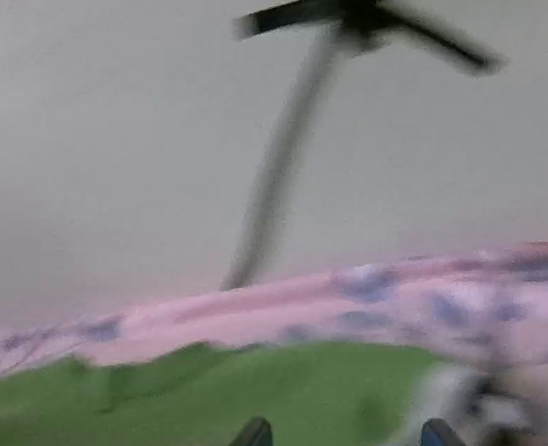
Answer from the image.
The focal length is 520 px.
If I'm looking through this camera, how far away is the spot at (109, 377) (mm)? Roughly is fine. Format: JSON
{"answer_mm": 390}
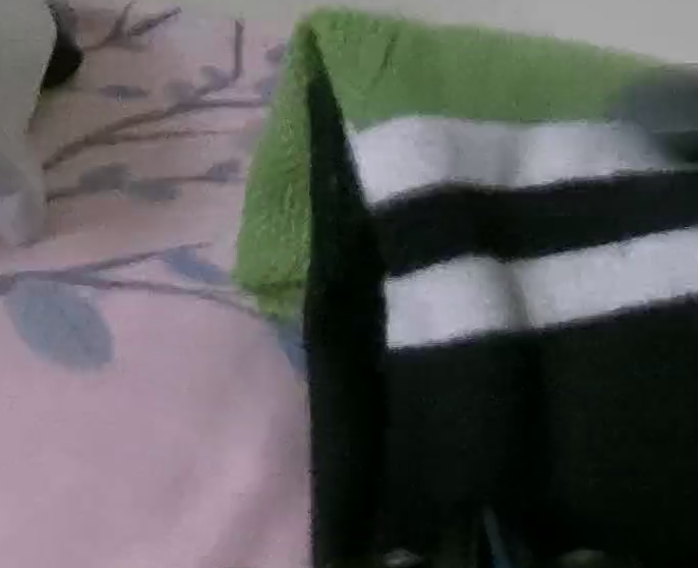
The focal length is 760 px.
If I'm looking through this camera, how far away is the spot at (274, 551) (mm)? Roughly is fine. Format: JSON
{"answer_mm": 174}
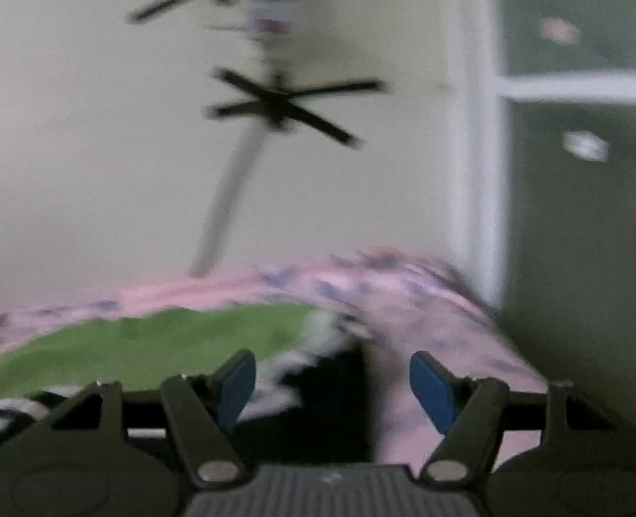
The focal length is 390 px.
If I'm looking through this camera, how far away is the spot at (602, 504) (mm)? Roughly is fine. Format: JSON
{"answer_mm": 38}
